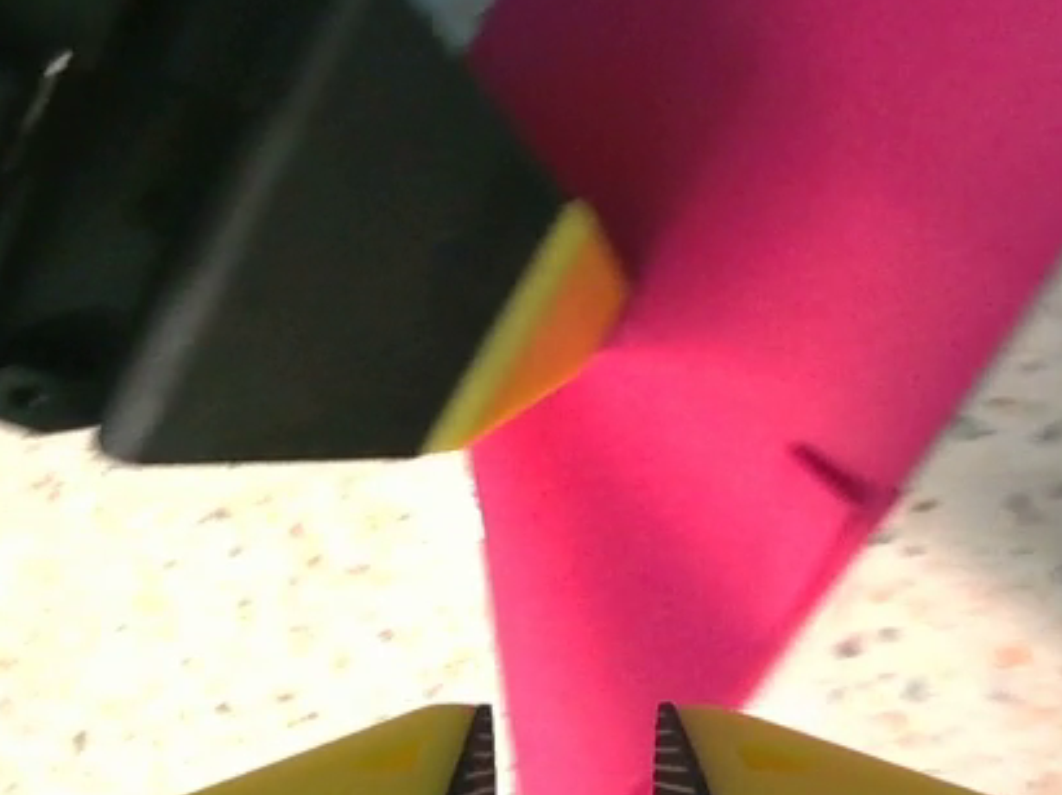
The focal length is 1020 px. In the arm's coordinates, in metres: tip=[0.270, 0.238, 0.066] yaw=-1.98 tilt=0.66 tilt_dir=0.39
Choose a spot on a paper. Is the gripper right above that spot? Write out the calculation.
Paper: at (848, 19)
Where the gripper would land: (773, 614)
Gap right in the image ≈ 0.011 m
Gap up in the image ≈ 0.081 m
Image right, in the arm's axes = (cos(yaw), sin(yaw)) = (cos(-1.98), sin(-1.98)) = (-0.398, -0.917)
Image up, in the arm's axes = (-sin(yaw), cos(yaw)) = (0.917, -0.398)
Move = gap right · image right + gap up · image up = 0.011 · (-0.398, -0.917) + 0.081 · (0.917, -0.398) = (0.070, -0.042) m
New position = tip + move = (0.270, 0.238) + (0.070, -0.042) = (0.340, 0.196) m
Length of the move = √(0.070² + (-0.042)²) = 0.082 m
Lined up (within 0.02 m)? 0.082 ≥ 0.02, so no
